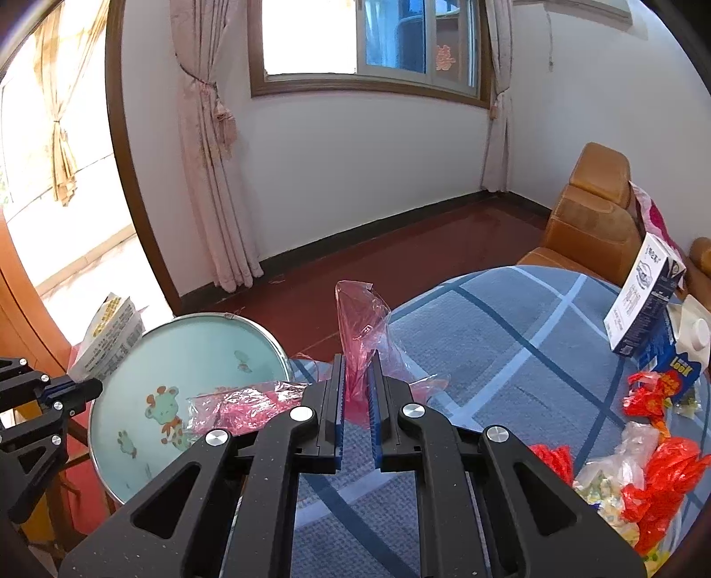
sensor-to-point at (293,288) distance (m) = 1.30
viewer distance to the point at (403,157) (m) = 1.45
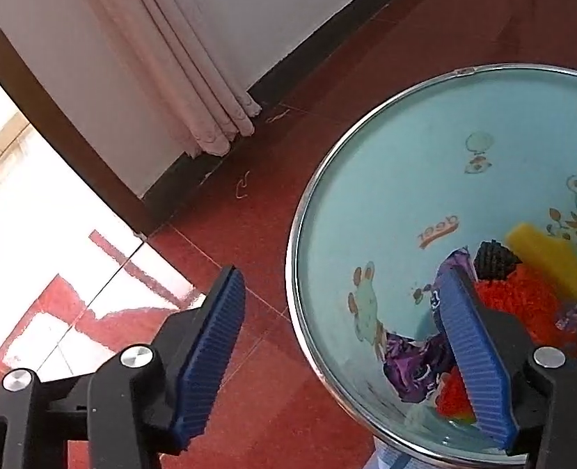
sensor-to-point at (527,367) distance (m) = 0.07
viewer distance to the point at (224,413) (m) = 0.84
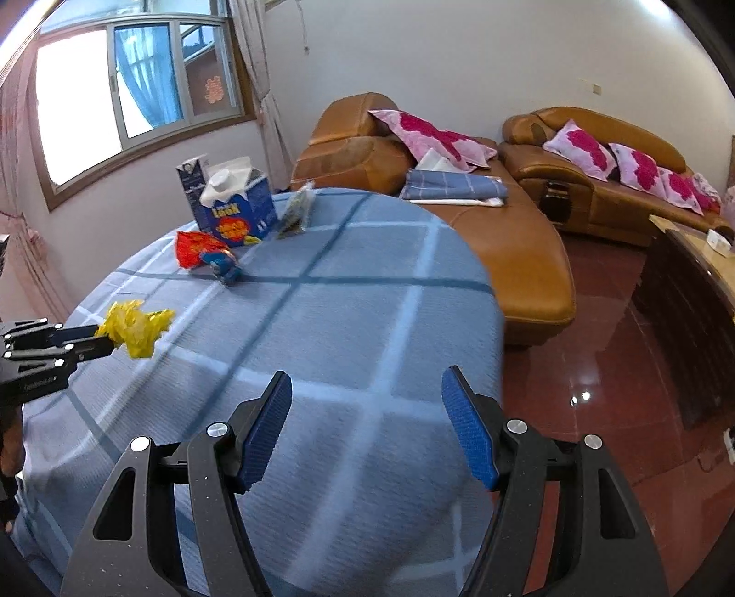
sensor-to-point at (205,425) distance (m) = 0.14
viewer distance to the point at (570,177) (m) = 1.16
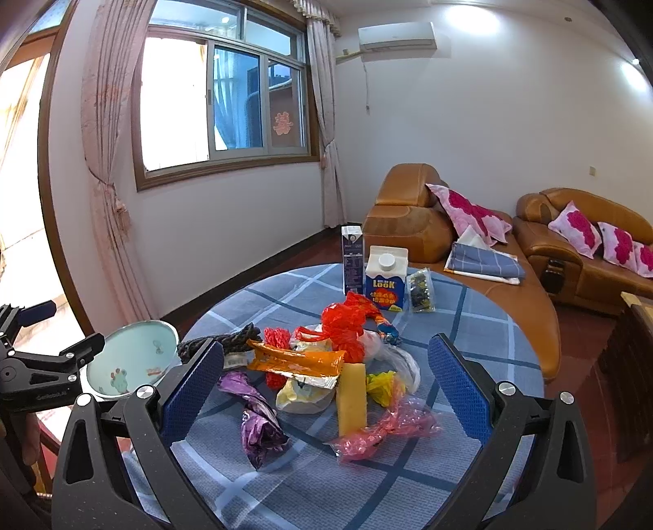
sensor-to-point at (202,102) distance (m) = 1.27
viewer distance to the point at (484,96) (m) = 1.65
